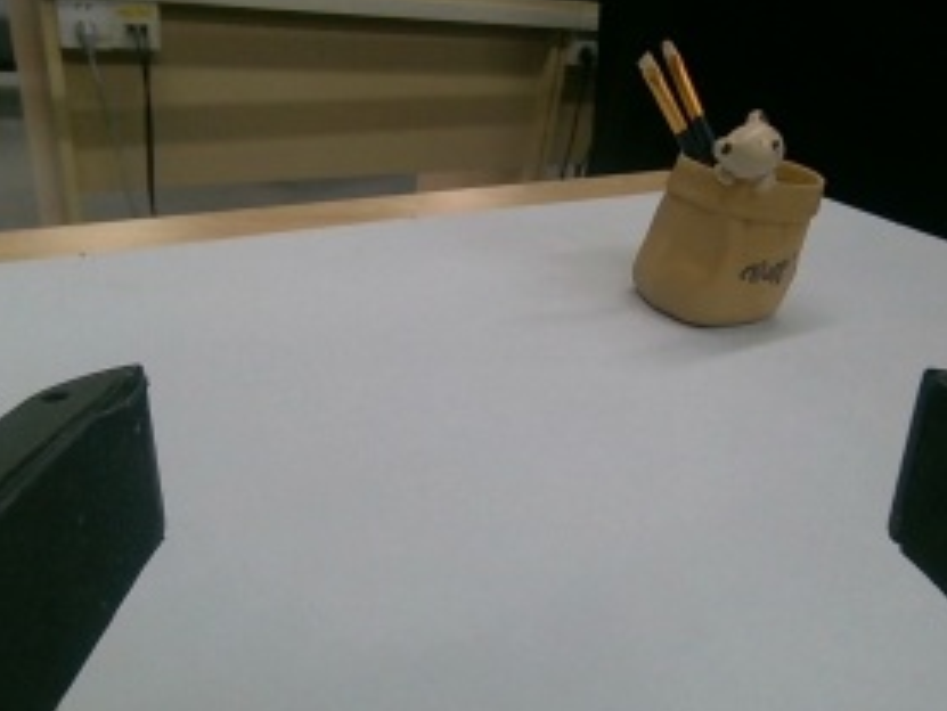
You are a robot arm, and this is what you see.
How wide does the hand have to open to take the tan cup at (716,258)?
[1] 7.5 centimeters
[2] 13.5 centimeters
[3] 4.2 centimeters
[1] 7.5 centimeters
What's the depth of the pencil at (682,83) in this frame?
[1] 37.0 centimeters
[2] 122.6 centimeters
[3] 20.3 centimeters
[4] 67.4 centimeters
[1] 37.0 centimeters
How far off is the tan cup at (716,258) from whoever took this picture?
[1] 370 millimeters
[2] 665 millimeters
[1] 370 millimeters
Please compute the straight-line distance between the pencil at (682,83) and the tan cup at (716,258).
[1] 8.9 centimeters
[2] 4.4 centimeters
[1] 8.9 centimeters
